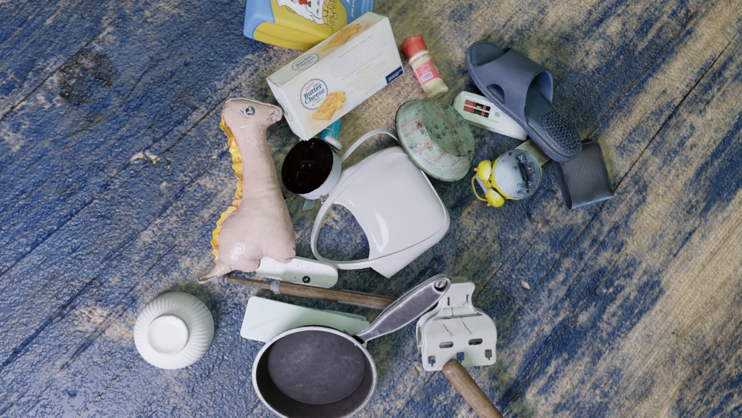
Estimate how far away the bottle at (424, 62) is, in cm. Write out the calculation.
Edges: (409, 37), (438, 96)
Real size parallel to the image plane ≈ 11.1 cm
Size in pixels = √((438 − 409)² + (96 − 37)²) = 66 px
Focal length ≈ 530 px
Depth = focal length × real size / size in pixels = 530 × 11.1 / 66 = 89.1 cm
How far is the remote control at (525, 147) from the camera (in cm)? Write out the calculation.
Edges: (481, 188), (540, 149)
Real size parallel to the image plane ≈ 12.4 cm
Size in pixels = √((540 − 481)² + (188 − 149)²) = 71 px
Depth = focal length × real size / size in pixels = 530 × 12.4 / 71 = 92.6 cm
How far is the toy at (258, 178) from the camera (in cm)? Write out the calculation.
Edges: (269, 103), (245, 272)
Real size parallel to the image plane ≈ 25.6 cm
Size in pixels = √((269 − 245)² + (272 − 103)²) = 171 px
Depth = focal length × real size / size in pixels = 530 × 25.6 / 171 = 79.3 cm
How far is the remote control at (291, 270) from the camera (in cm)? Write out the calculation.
Edges: (260, 262), (338, 277)
Real size parallel to the image plane ≈ 12.7 cm
Size in pixels = √((338 − 260)² + (277 − 262)²) = 79 px
Depth = focal length × real size / size in pixels = 530 × 12.7 / 79 = 85.2 cm
